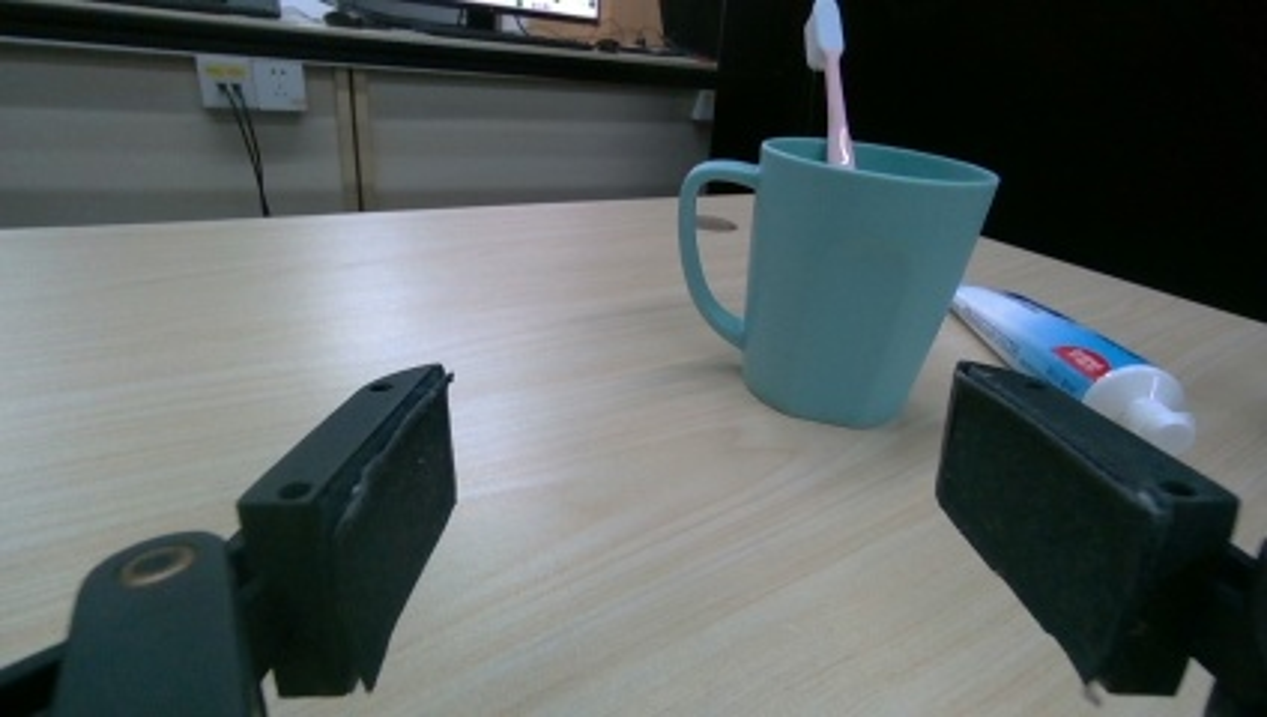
If the image is split into two equal columns numbered 0 and 1 from the left, which holds the toothpaste tube, column 0 or column 1?
column 1
To set a cup down right next to the toothpaste tube, which side of the image should it go on, left or right?
right
Printing this photo line by line beginning at the top, would the toothpaste tube start printing later than the cup?
yes
Trimming the image from the top edge downward, which of the cup or the toothpaste tube stays visible longer?
the toothpaste tube
